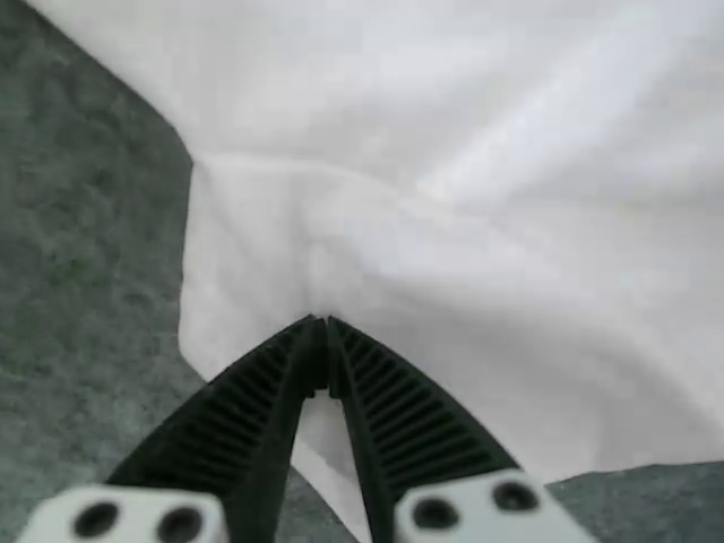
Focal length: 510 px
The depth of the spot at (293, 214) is twelve centimetres.
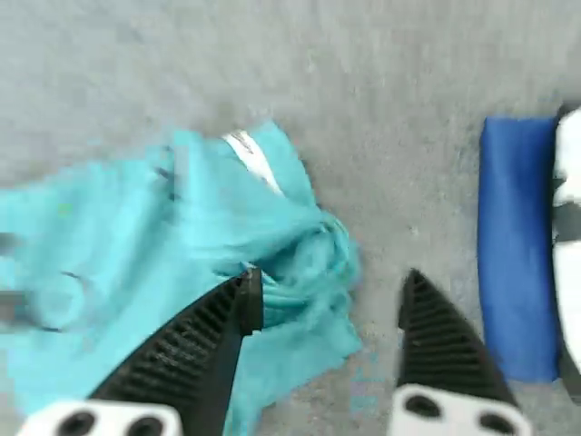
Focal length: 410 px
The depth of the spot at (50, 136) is twenty-one centimetres.
